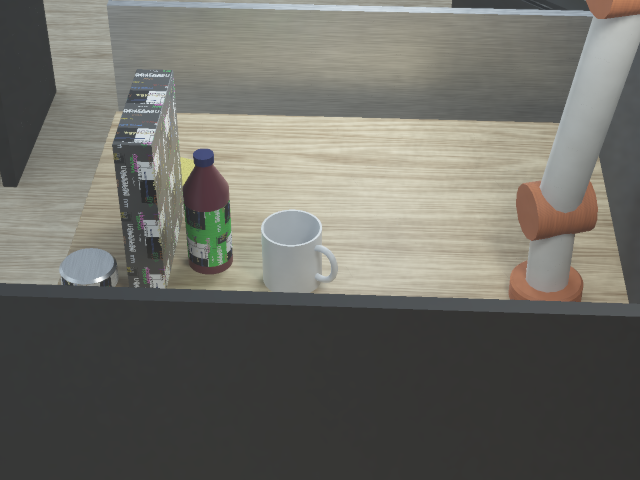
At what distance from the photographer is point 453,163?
2.204 meters

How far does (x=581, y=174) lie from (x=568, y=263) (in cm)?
18.5

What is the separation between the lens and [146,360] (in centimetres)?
137.4

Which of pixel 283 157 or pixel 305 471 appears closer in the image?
pixel 305 471

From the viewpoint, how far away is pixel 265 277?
1.939m

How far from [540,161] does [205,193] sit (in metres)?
0.632

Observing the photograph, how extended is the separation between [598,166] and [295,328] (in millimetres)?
1015

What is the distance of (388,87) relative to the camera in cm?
235.7

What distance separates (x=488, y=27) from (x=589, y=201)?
0.580 metres

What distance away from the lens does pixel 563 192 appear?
1.753m

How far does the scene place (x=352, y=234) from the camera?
2.049m

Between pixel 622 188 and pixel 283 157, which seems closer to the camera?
pixel 622 188

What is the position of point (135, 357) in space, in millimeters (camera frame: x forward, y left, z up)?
(1373, 194, -124)

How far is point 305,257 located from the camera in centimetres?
189.1

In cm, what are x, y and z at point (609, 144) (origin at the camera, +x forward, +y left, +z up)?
(211.9, -47.1, 15.5)

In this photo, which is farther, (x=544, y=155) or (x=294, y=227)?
(x=544, y=155)

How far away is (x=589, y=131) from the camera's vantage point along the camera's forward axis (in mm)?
1654

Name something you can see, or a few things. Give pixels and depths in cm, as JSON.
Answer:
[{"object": "mug", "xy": [294, 259], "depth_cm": 188.7}, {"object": "can", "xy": [89, 268], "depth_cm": 192.8}]
